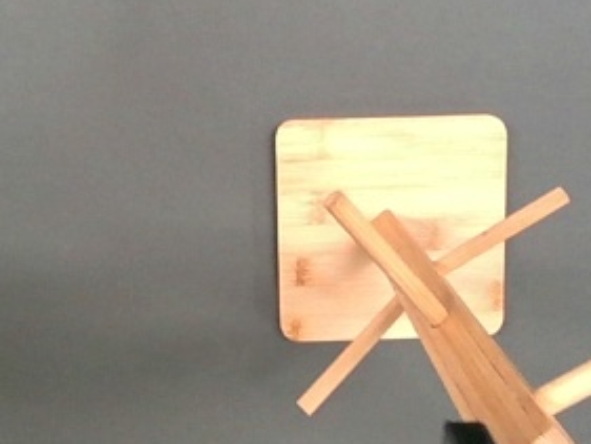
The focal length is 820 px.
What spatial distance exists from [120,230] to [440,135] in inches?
9.31

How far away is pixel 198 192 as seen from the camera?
0.582 metres

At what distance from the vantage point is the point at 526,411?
10.77 inches

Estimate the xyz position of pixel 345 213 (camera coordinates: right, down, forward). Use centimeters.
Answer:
(2.0, -0.4, 33.3)

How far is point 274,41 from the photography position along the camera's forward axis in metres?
0.563

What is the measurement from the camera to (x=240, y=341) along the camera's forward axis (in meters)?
0.607

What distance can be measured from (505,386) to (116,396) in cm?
38.4

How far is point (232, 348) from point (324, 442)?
102mm

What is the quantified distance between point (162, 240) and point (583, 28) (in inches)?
13.09

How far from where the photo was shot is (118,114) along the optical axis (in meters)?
0.567

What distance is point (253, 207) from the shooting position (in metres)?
0.586

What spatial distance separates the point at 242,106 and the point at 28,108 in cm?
15.2

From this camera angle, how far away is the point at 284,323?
594mm

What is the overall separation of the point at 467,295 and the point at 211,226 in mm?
191

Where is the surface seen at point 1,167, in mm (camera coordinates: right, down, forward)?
(-212, -39, 570)

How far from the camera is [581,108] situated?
0.585 meters

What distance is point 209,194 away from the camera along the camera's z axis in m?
0.582

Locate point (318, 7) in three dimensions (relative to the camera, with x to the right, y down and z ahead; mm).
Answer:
(16, -149, 559)
